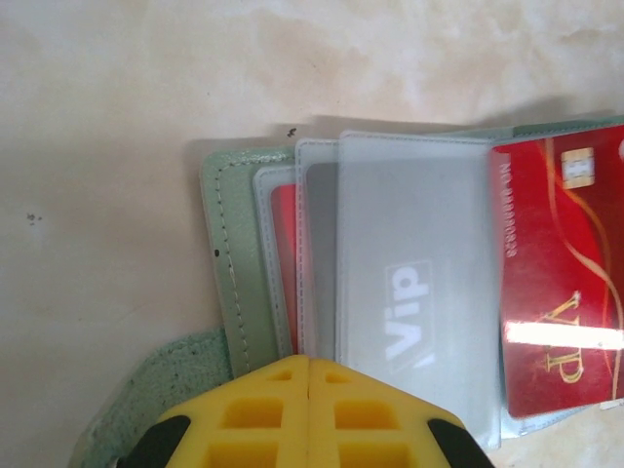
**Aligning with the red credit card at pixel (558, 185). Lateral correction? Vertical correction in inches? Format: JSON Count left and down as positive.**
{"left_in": -2.8, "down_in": -1.5}

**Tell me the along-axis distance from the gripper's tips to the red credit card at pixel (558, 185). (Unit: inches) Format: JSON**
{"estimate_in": 1.4}

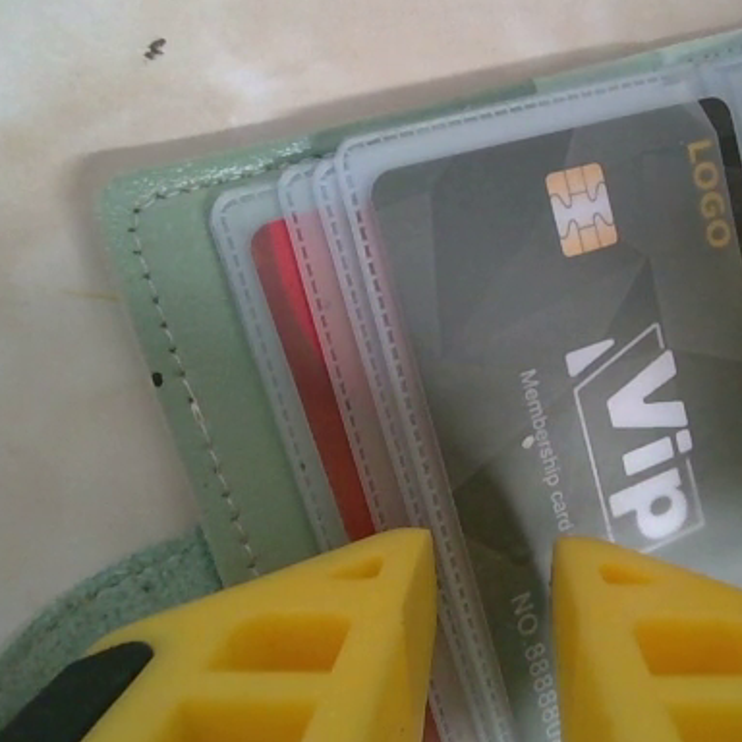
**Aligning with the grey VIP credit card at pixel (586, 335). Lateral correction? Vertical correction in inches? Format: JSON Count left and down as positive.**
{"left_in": -0.5, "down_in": -0.9}

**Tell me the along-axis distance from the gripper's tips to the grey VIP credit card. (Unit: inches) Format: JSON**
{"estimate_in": 0.7}

